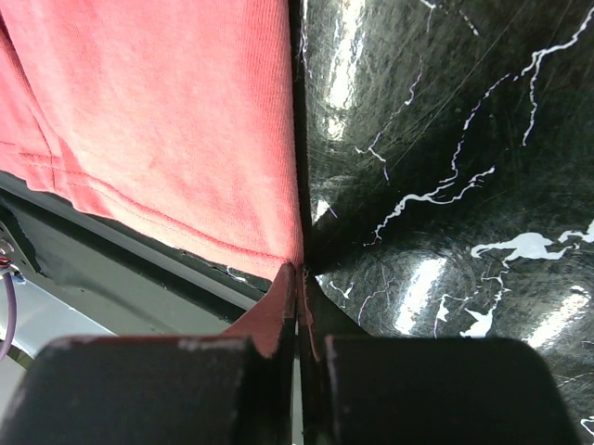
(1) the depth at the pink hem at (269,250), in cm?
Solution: Roughly 14.7 cm from the viewpoint.
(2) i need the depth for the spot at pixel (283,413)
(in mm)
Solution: It's 62 mm away.
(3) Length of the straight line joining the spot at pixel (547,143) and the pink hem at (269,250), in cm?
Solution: Straight line: 9.9 cm.
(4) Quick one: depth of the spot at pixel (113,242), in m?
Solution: Approximately 0.235 m.
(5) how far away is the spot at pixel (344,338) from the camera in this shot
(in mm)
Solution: 34 mm or so.
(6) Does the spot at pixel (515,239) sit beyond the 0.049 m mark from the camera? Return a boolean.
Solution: True
